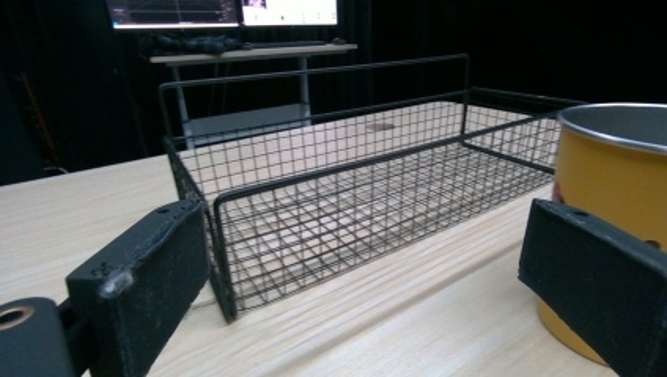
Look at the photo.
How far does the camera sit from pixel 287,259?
25.1 centimetres.
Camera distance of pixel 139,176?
42.3 centimetres.
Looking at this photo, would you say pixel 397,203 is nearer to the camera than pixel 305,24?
Yep.
